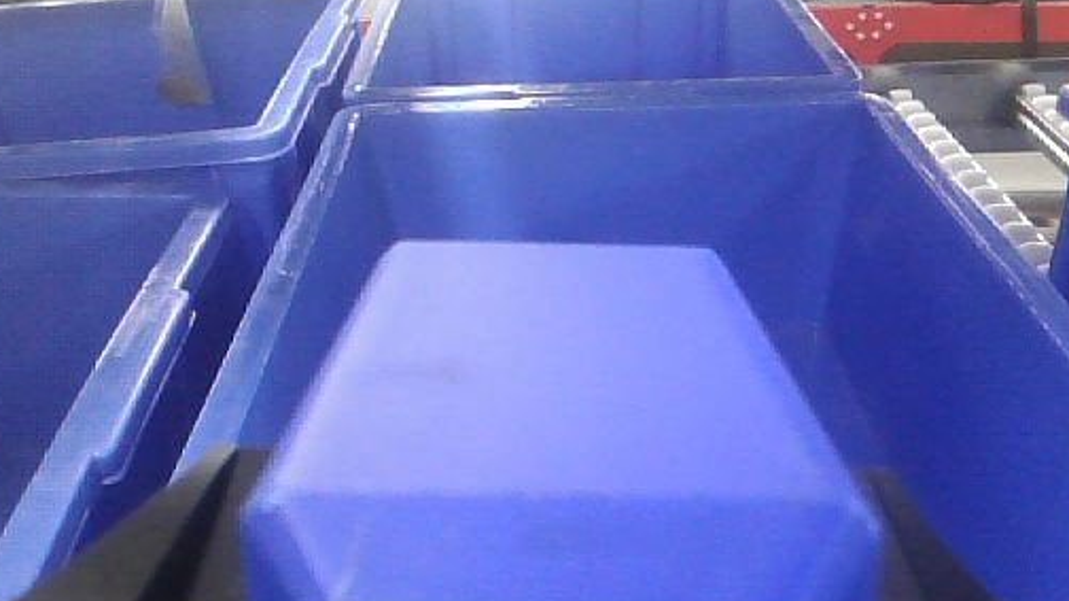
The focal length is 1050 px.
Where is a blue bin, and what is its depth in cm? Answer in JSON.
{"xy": [556, 15], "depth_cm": 108.9}
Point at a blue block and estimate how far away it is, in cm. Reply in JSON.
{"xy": [561, 531], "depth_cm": 7.0}
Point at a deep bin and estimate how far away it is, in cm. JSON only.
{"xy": [39, 90], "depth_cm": 86.9}
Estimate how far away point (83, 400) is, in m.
0.399
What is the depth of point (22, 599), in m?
0.081
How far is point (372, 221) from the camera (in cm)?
63.6
